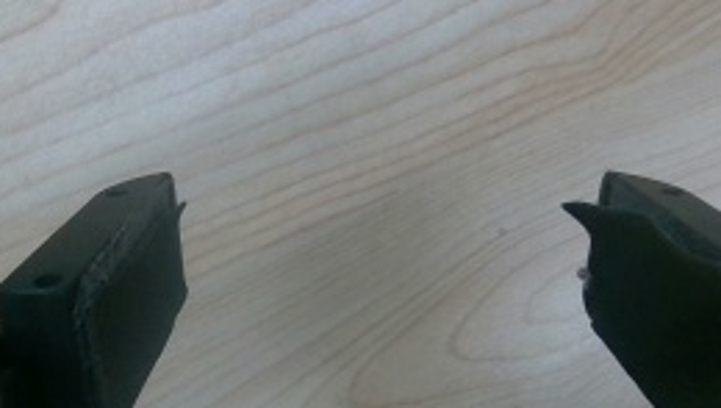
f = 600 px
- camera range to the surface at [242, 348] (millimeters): 158
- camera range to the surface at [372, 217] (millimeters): 160
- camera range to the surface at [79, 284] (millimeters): 73
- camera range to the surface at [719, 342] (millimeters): 76
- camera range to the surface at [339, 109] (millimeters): 163
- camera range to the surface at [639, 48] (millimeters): 163
